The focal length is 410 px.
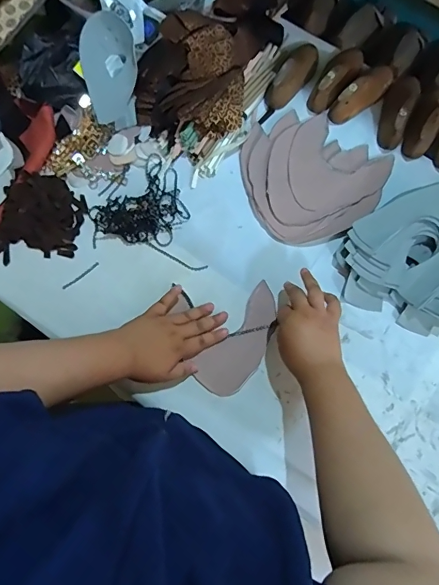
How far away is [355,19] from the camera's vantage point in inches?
30.65

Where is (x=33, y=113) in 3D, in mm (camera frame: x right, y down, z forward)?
(-320, -308, 711)

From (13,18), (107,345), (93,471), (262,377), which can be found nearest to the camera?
(93,471)

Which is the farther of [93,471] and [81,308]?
[81,308]

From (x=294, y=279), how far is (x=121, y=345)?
286 millimetres

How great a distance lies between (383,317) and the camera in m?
0.63

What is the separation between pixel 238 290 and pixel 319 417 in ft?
0.77

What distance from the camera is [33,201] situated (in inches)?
25.46

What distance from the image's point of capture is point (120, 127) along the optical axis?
27.09 inches

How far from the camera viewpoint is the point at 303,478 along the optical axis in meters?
0.56

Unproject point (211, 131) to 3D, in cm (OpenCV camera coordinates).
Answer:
(-1.3, -26.0, 66.7)

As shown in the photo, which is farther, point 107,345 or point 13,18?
point 13,18

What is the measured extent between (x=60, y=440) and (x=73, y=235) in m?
0.43

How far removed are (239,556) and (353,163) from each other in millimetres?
609

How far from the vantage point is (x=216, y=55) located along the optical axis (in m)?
0.65

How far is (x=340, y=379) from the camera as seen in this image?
50.3 cm

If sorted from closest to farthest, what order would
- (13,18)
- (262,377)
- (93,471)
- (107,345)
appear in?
(93,471) < (107,345) < (262,377) < (13,18)

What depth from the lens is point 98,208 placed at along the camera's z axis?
0.67 meters

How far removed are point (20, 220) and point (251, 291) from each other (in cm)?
37.8

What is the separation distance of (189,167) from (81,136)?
0.608ft

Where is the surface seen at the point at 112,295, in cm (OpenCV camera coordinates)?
(-16.6, 0.5, 64.0)

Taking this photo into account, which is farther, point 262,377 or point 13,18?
point 13,18

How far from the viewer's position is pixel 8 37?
68.2 centimetres
